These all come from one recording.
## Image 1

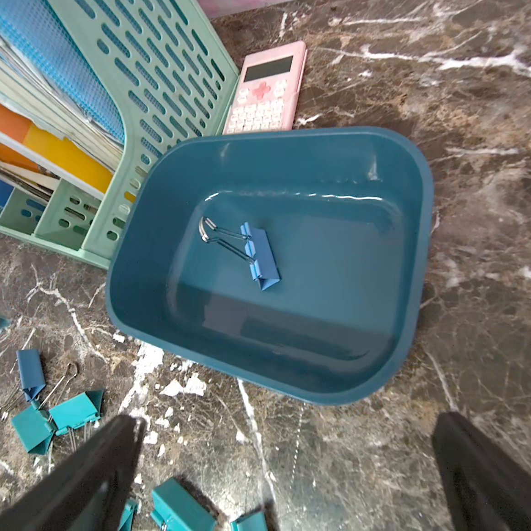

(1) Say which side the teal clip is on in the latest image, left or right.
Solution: left
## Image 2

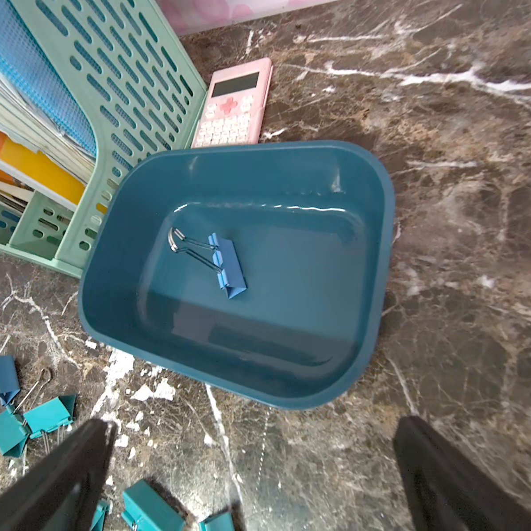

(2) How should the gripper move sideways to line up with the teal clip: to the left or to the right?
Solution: left
